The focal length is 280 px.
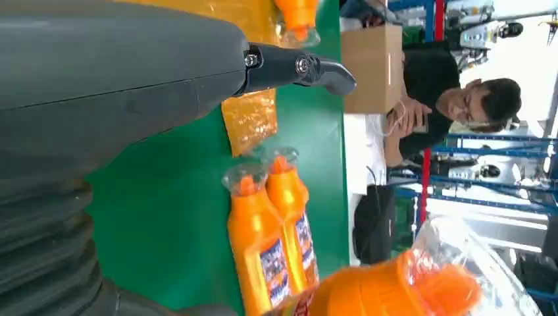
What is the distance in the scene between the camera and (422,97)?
4.291 ft

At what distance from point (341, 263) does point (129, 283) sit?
68.9 centimetres

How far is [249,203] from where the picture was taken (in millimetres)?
376

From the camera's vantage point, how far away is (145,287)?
30.4 cm

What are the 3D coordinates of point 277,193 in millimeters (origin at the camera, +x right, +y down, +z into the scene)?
(-10, 52, 437)

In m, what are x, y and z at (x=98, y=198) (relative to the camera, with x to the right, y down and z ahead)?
(-0.172, 0.036, 0.259)

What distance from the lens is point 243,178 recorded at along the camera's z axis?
37.8 cm

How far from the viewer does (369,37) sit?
68.8 centimetres

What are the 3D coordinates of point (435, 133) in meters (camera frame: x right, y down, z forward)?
(0.683, -0.118, 1.261)

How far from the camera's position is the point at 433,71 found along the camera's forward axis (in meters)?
1.29

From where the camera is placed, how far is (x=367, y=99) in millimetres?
735

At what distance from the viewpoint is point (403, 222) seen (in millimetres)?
2735

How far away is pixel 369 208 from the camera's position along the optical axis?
3.090 feet
